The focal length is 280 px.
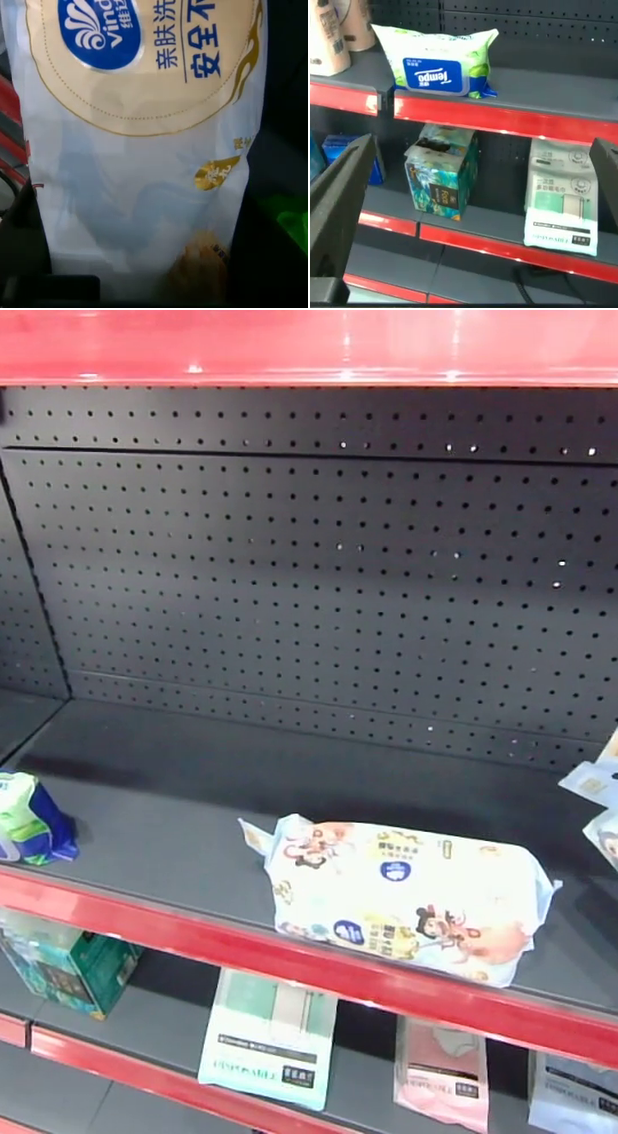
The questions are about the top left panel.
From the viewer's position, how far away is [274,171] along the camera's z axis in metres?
0.316

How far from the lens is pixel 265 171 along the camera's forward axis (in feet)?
1.027

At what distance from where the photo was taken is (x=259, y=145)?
0.324 m

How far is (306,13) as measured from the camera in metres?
0.354

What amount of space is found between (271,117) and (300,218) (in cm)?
16.1

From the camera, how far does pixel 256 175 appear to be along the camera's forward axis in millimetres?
311

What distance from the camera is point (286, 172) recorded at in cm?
32.0

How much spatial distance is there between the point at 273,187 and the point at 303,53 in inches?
6.55

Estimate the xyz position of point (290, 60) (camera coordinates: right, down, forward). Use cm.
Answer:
(15.4, -10.7, 35.6)

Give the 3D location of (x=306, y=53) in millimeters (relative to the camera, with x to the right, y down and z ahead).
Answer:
(173, -116, 360)

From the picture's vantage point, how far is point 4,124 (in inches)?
24.13

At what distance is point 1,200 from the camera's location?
1.003 meters

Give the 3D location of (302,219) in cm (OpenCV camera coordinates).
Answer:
(9.2, 4.2, 19.8)

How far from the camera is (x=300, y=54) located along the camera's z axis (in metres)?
0.359
